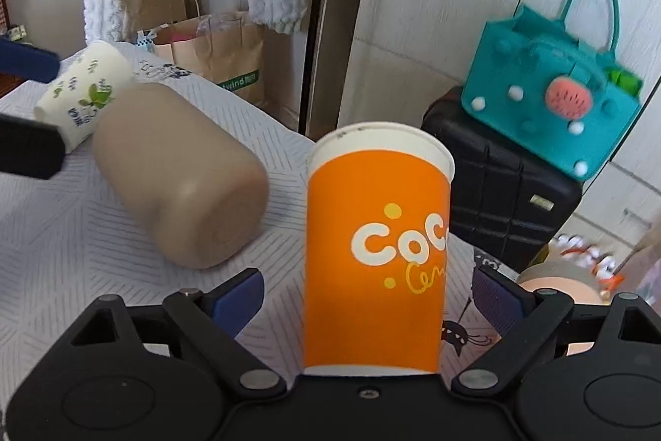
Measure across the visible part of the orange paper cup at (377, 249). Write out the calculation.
Physical size ≈ 6.8 cm
Endpoints: (306, 247), (446, 251)
Apparent size = √((446 - 306)² + (251 - 247)²) = 140 px
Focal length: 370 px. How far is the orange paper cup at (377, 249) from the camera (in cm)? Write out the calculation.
Distance from the camera = focal length × physical size / apparent size = 370 × 6.8 / 140 = 18.0 cm
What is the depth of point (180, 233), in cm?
16.6
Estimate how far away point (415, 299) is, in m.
0.151
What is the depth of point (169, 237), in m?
0.170
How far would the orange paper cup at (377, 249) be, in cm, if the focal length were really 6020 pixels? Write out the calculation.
Distance from the camera = focal length × physical size / apparent size = 6020 × 6.8 / 140 = 292.4 cm
